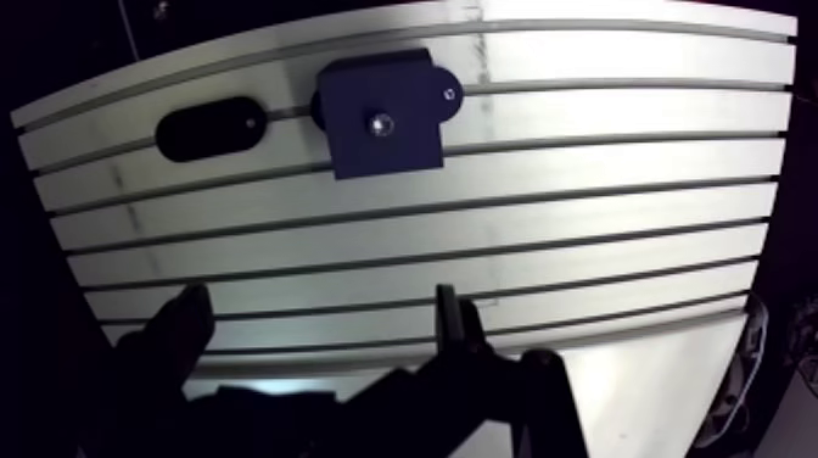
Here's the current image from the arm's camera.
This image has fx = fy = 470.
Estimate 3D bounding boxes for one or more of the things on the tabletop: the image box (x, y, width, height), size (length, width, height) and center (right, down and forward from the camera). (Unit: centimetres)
- black oval plate: [155, 97, 112, 65]; [10.1, 4.4, 1.5]; [-16.6, -8.5, 36.1] cm

